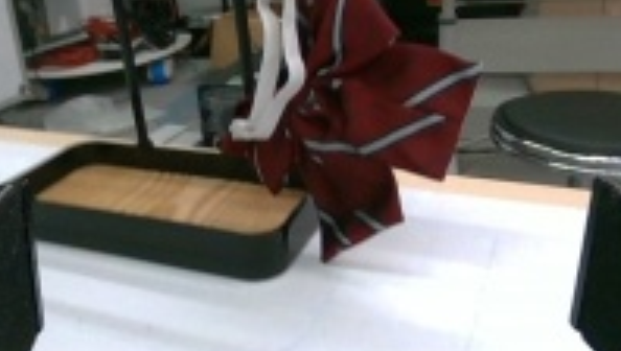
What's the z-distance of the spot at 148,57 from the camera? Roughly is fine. 3.1 meters
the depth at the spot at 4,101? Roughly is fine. 2.7 meters
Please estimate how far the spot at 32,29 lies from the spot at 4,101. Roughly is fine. 0.6 meters
